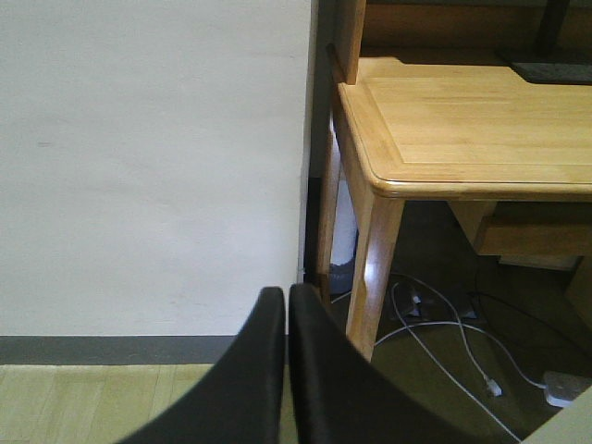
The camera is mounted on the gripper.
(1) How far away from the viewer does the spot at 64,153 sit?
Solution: 30.0 in.
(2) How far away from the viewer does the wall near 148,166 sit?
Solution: 30.5 in.
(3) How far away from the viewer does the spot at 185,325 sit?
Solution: 43.1 in.
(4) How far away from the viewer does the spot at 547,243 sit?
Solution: 22.5 in.
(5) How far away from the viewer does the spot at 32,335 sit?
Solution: 43.1 in.
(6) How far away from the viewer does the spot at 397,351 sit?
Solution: 49.3 in.
